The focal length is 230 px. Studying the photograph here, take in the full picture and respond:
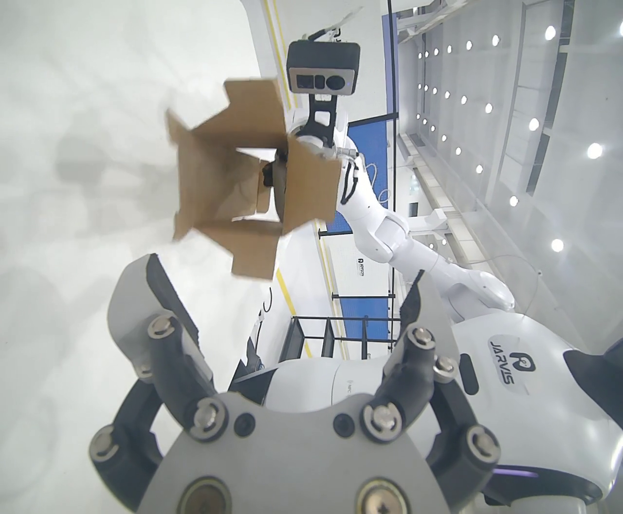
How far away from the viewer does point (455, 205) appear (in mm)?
5199

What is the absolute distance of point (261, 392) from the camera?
69.2 centimetres

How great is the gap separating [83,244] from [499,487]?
599mm

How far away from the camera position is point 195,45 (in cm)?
33.9

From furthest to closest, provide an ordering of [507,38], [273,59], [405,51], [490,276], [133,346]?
[405,51], [507,38], [273,59], [490,276], [133,346]

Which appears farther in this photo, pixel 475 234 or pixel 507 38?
pixel 475 234

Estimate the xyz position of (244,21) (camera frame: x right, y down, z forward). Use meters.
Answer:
(-0.119, -0.534, 0.483)

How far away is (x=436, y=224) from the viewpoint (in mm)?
5177

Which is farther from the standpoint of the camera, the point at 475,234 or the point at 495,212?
the point at 475,234

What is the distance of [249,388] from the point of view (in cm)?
74.2

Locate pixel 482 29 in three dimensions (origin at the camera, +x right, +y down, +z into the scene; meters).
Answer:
(3.280, -4.109, 3.651)

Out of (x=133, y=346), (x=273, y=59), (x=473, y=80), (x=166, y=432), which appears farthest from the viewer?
(x=473, y=80)

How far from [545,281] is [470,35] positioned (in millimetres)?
4654

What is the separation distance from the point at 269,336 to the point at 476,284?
1671mm

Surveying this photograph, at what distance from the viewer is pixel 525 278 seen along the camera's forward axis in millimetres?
3616

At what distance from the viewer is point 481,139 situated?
4.344m

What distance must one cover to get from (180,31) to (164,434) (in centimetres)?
53.9

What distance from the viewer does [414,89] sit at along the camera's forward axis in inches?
218.41

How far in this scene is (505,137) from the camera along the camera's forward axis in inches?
147.27

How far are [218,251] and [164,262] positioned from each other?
0.116 meters

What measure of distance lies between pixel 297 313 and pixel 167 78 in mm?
2442

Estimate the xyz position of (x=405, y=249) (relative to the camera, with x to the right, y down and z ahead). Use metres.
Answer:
(0.268, -0.028, 0.574)

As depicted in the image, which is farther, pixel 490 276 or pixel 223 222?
pixel 490 276
